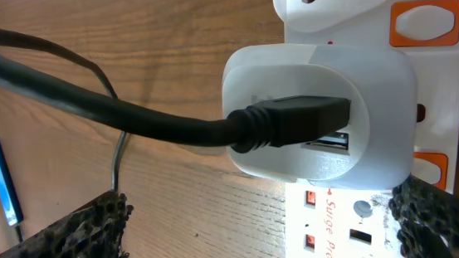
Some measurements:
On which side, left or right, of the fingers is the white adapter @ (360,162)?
right
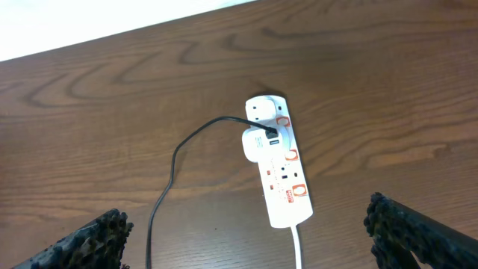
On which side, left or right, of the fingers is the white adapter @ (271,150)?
right
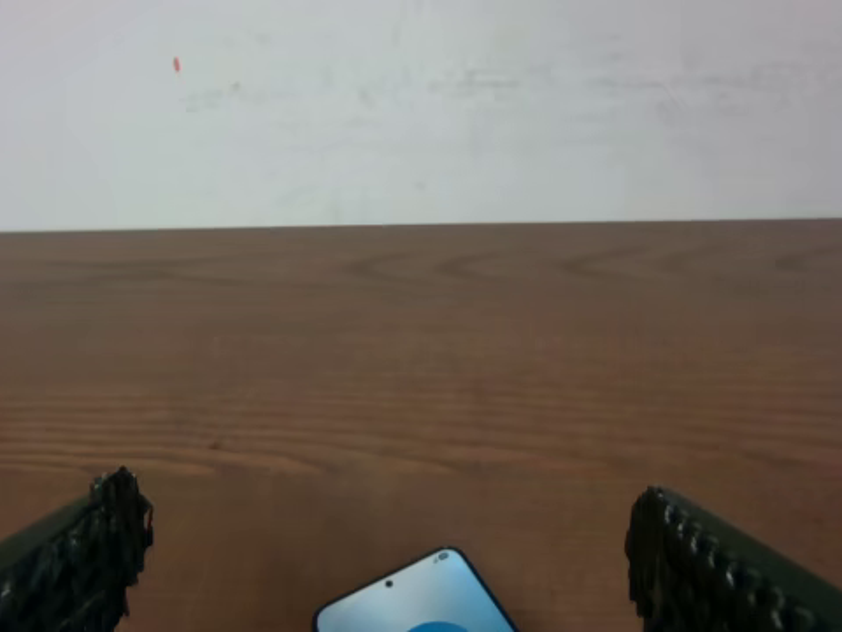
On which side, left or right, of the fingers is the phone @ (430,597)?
right
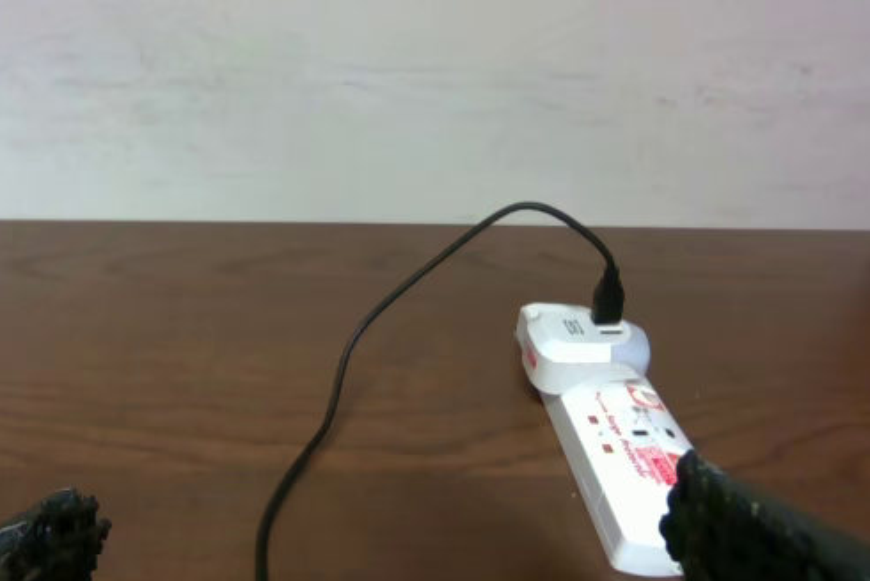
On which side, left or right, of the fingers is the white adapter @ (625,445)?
right
